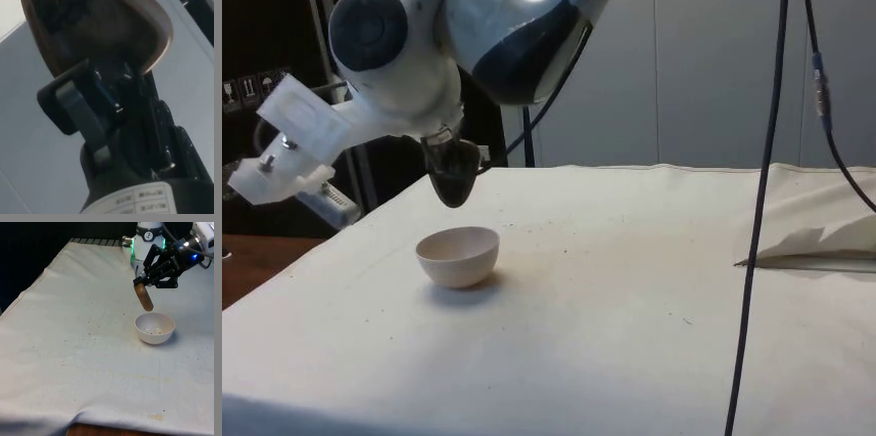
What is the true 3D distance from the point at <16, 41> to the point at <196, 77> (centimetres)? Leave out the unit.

58

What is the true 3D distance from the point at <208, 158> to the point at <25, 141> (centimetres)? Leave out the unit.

60

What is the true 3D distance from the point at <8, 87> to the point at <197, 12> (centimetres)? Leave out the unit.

81

